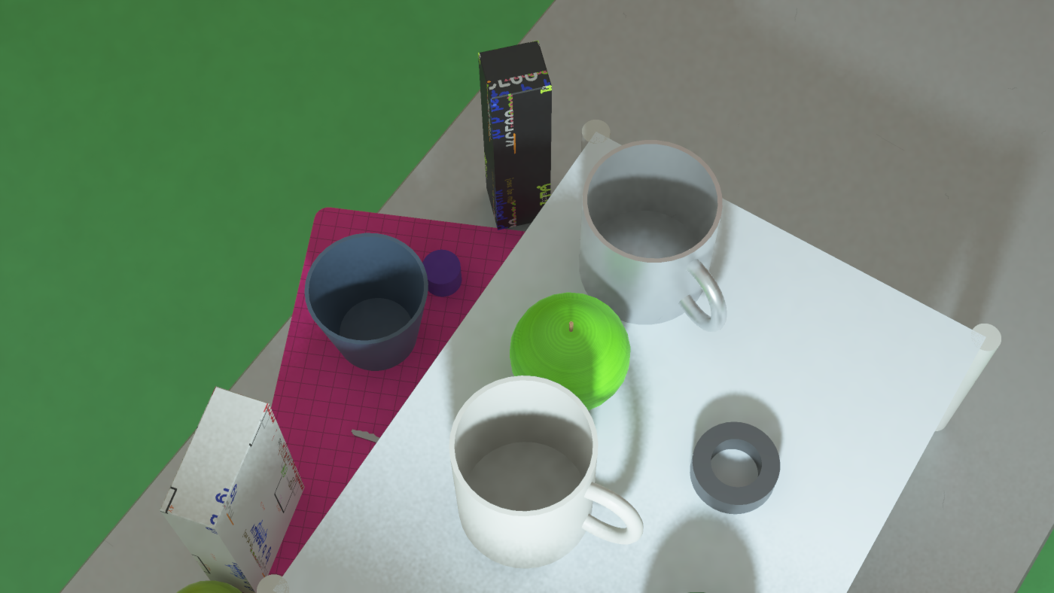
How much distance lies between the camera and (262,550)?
43.06 inches

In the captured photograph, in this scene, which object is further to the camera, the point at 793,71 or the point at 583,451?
the point at 793,71

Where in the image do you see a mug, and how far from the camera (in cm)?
(652, 222), 107.4 cm

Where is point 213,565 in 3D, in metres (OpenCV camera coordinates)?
(-0.215, 0.184, 1.073)

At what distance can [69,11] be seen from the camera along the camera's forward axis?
2.254 m

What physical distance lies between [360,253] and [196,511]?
0.887ft

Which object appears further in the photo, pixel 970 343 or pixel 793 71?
pixel 793 71

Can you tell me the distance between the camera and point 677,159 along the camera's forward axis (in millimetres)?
1007

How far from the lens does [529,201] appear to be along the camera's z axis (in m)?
1.217

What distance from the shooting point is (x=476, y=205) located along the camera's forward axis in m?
1.259

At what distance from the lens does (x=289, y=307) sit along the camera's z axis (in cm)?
205.0

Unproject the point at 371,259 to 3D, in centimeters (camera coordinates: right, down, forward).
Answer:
(-11.7, -2.8, 117.8)

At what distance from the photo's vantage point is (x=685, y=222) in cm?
106.8

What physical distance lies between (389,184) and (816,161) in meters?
0.953

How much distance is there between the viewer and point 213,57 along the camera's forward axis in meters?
2.218

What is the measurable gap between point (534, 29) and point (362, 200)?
825 mm

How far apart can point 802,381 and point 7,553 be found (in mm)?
1229

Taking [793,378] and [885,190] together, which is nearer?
[793,378]
